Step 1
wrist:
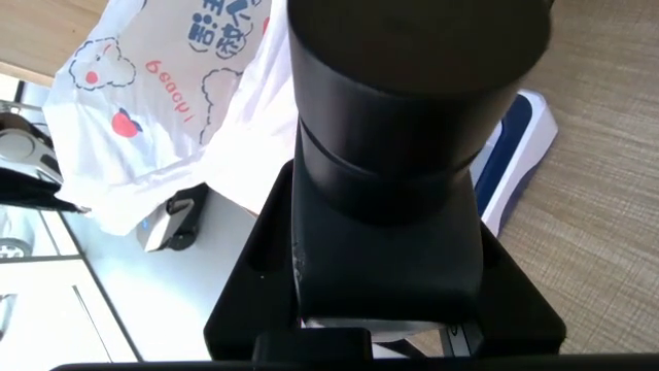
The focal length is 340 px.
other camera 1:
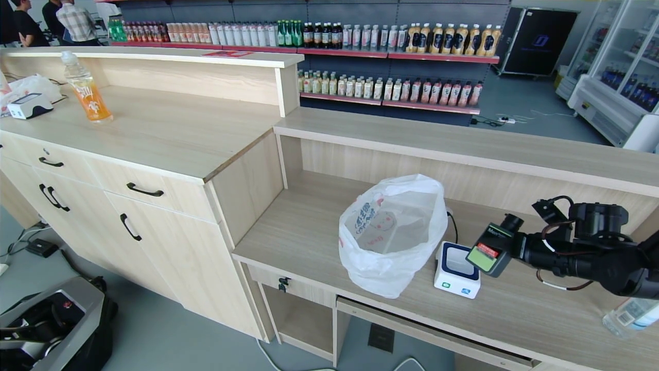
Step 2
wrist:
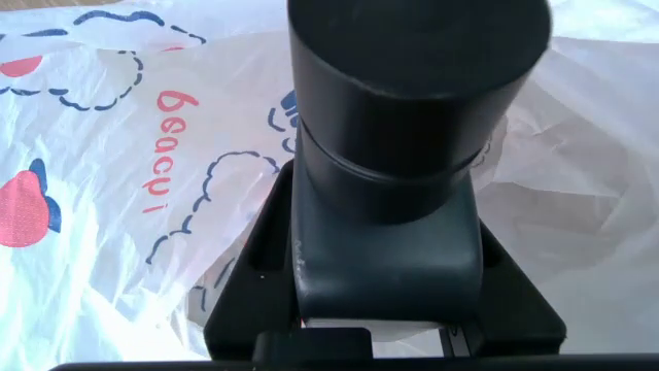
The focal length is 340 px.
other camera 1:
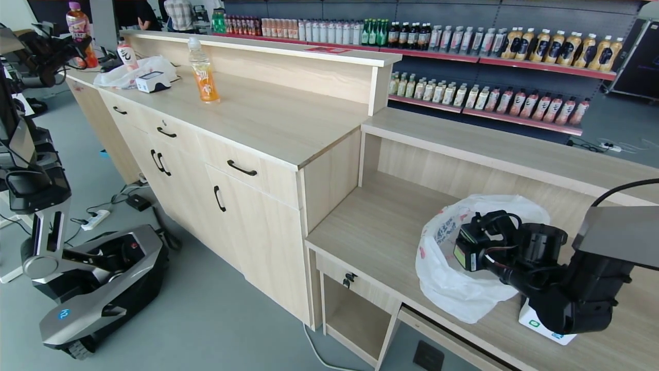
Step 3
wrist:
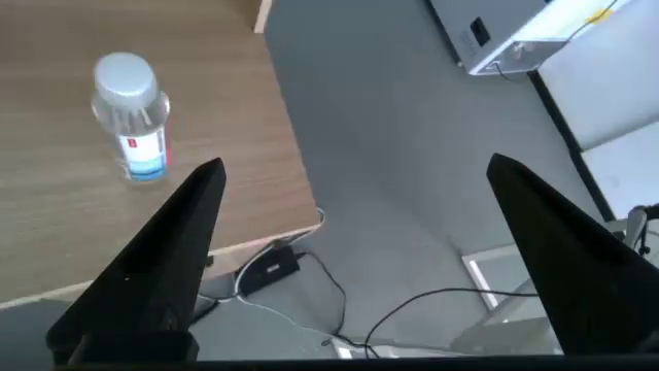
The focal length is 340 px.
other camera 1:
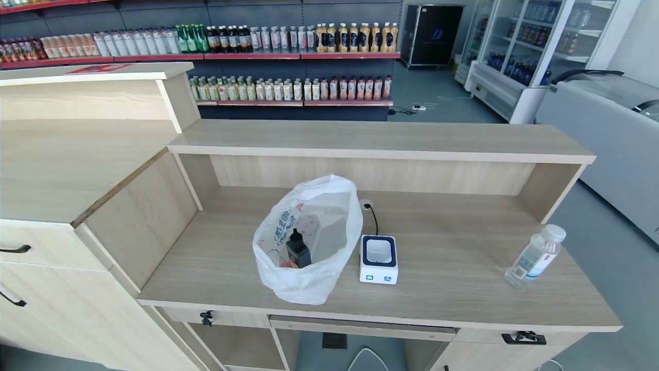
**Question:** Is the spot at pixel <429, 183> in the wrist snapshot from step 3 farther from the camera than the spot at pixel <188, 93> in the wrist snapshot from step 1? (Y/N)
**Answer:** Y

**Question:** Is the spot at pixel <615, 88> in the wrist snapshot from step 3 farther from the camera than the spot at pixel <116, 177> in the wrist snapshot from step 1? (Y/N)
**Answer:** Y

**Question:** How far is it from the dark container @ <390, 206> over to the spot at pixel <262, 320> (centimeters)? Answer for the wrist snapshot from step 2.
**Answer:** Roughly 3.6 centimetres

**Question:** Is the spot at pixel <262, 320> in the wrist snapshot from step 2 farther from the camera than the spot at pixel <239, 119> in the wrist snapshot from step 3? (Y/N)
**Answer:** N

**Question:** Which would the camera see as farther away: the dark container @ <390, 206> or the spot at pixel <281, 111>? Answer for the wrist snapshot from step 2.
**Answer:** The spot at pixel <281, 111>

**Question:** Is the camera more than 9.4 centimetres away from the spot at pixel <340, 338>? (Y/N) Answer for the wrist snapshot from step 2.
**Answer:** N

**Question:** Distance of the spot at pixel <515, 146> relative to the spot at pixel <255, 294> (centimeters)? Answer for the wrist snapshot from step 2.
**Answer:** Roughly 21.7 centimetres

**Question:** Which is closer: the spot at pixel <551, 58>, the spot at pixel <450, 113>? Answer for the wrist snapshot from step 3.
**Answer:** The spot at pixel <450, 113>

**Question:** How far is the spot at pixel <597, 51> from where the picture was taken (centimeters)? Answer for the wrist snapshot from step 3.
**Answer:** Roughly 195.1 centimetres

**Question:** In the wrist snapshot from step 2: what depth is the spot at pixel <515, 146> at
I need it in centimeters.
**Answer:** Roughly 23.0 centimetres

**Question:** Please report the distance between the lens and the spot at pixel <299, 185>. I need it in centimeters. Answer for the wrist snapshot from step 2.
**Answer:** Roughly 7.5 centimetres

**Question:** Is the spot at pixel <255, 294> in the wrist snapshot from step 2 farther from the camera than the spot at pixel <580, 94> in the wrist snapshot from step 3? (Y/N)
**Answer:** N

